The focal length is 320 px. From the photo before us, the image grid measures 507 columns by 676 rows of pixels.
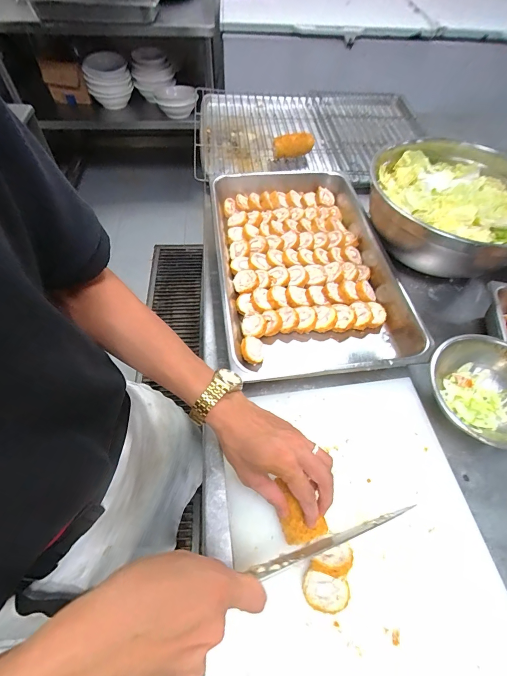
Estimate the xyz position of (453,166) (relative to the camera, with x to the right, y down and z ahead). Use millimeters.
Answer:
(456, -391, 733)

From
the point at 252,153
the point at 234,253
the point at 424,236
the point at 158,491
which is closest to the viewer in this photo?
the point at 158,491

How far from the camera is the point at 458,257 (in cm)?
57.4

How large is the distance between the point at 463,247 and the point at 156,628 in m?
0.643

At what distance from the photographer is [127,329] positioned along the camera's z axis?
36.0 cm

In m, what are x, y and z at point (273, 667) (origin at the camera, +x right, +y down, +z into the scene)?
(0.021, 0.347, 0.339)

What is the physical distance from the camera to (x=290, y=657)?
0.341m

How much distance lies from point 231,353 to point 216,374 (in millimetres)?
113

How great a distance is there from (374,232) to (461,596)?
1.994 feet

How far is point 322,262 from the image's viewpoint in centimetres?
66.1

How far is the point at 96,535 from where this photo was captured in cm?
34.5

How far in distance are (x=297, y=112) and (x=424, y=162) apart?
552 millimetres

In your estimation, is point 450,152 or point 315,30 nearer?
point 450,152

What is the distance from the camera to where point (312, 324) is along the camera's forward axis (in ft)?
1.856

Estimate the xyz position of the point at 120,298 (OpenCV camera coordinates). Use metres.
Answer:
(-0.150, -0.044, 0.363)

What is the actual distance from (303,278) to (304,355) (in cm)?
15.3

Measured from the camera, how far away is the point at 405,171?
27.91 inches

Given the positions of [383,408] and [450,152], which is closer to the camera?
[383,408]

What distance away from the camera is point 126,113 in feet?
6.708

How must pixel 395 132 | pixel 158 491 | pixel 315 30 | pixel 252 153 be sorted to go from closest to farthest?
1. pixel 158 491
2. pixel 252 153
3. pixel 395 132
4. pixel 315 30

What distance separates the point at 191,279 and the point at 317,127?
1.142 metres

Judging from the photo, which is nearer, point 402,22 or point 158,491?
point 158,491

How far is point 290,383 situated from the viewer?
1.734 feet
